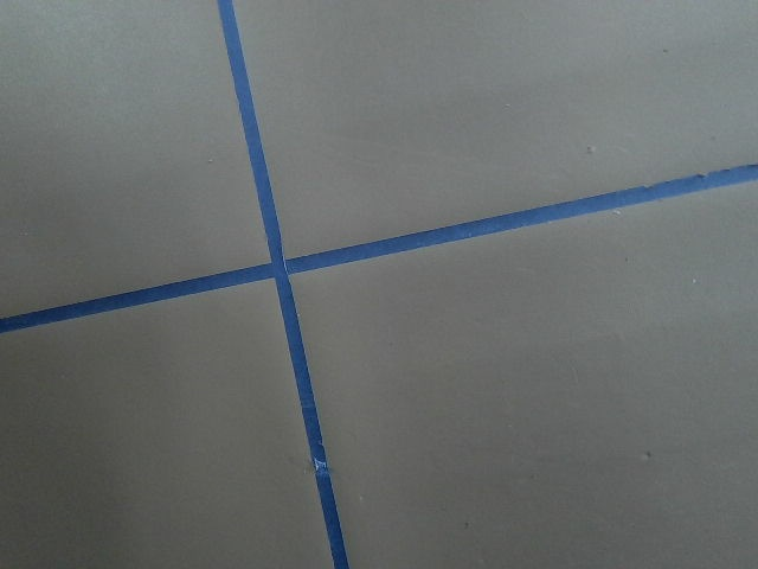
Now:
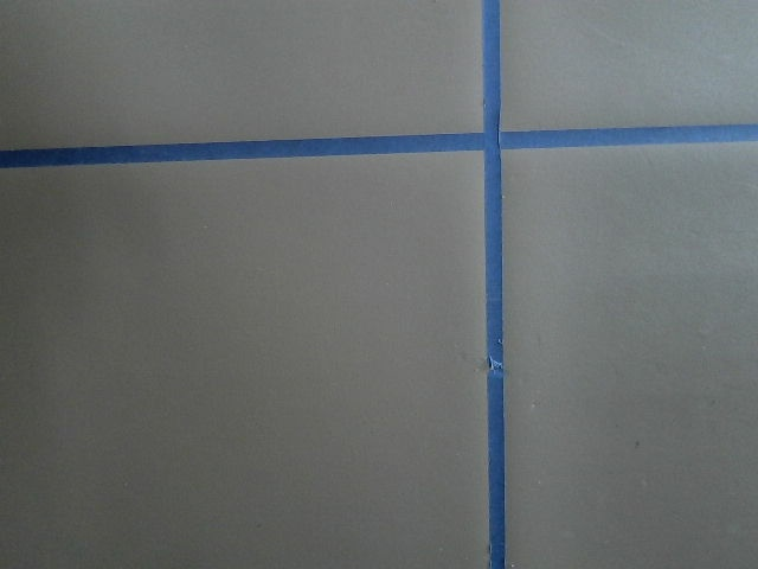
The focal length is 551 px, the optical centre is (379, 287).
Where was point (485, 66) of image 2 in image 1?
[262, 207]
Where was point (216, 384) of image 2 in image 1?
[91, 510]
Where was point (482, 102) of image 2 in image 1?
[265, 237]
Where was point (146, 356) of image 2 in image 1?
[33, 491]
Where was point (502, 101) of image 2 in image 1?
[282, 233]
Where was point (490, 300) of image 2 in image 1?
[305, 407]
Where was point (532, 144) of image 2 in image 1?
[314, 265]
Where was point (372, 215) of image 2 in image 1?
[191, 348]
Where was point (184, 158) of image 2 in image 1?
[37, 324]
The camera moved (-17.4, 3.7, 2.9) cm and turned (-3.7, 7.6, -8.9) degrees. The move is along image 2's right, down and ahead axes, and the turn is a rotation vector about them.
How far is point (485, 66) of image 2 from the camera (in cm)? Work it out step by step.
In image 1: (262, 207)
Lens distortion: small
With the camera's turn undone = (262, 207) rotated by (3.7, -7.6, 8.9) degrees = (199, 143)
Disparity in x = 199 - 485 = -286 px
Pixels from centre = 199 - 379 = -180 px
Depth = (focal length · move right - pixels from centre · move ahead) / disparity = (551 · (-17.4) - (-180) · 2.9) / (-286) = (-9587.4 - (-522)) / (-286) = -9065.4 / (-286) = 31.7 cm
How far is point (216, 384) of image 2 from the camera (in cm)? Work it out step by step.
In image 1: (91, 510)
Lens distortion: small
With the camera's turn undone = (91, 510) rotated by (3.7, -7.6, 8.9) degrees = (-33, 431)
Disparity in x = -33 - 216 = -249 px
Pixels from centre = -33 - 379 = -412 px
Depth = (focal length · move right - pixels from centre · move ahead) / disparity = (551 · (-17.4) - (-412) · 2.9) / (-249) = (-9587.4 - (-1194.8)) / (-249) = -8392.6 / (-249) = 33.7 cm
